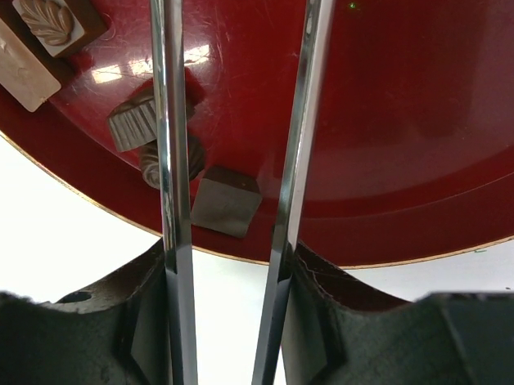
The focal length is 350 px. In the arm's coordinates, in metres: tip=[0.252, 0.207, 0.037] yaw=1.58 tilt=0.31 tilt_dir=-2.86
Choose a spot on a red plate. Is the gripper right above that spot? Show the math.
Red plate: at (445, 168)
Where the gripper would land: (231, 215)
Error right in the image ≈ 0.092 m
Error up in the image ≈ 0.020 m
Image right, in the arm's axes = (cos(yaw), sin(yaw)) = (cos(1.58), sin(1.58)) = (-0.009, 1.000)
Image up, in the arm's axes = (-sin(yaw), cos(yaw)) = (-1.000, -0.009)
Move = error right × image right + error up × image up = 0.092 × (-0.009, 1.000) + 0.020 × (-1.000, -0.009) = (-0.021, 0.092) m
Target = tip + move = (0.252, 0.207) + (-0.021, 0.092) = (0.231, 0.299) m
Length of the move = √((-0.021)² + 0.092²) = 0.094 m
Lined up (within 0.02 m)? 0.094 ≥ 0.02, so no
